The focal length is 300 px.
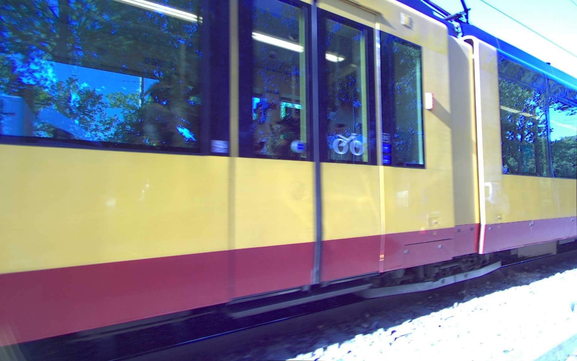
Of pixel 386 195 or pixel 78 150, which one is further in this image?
pixel 386 195

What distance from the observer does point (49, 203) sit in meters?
1.63

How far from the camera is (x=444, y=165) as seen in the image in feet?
11.6

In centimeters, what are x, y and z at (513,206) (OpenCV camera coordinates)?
(324, 33, 432)

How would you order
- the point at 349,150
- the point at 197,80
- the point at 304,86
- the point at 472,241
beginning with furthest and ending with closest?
the point at 472,241, the point at 349,150, the point at 304,86, the point at 197,80

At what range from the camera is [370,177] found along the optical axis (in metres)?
2.90

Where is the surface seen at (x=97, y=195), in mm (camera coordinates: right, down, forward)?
(-1149, 76, 1762)

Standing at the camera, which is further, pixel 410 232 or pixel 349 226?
pixel 410 232

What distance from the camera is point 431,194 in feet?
11.1

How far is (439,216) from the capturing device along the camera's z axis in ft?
11.3

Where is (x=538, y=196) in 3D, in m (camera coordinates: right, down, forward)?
(4.01, 0.22, 4.78)

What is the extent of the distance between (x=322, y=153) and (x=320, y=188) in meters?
0.30

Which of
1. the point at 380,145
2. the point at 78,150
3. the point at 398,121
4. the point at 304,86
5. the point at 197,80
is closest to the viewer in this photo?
the point at 78,150

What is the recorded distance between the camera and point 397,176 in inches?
122

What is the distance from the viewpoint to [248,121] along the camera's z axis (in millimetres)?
2242

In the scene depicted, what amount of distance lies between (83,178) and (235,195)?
3.06 ft

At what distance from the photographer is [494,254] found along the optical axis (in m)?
6.63

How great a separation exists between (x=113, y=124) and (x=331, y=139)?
196cm

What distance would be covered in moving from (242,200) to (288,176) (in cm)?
44

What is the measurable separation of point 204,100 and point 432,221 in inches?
108

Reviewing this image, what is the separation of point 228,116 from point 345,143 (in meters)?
1.34

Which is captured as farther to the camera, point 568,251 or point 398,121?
point 568,251

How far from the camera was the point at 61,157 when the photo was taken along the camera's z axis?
1700 mm
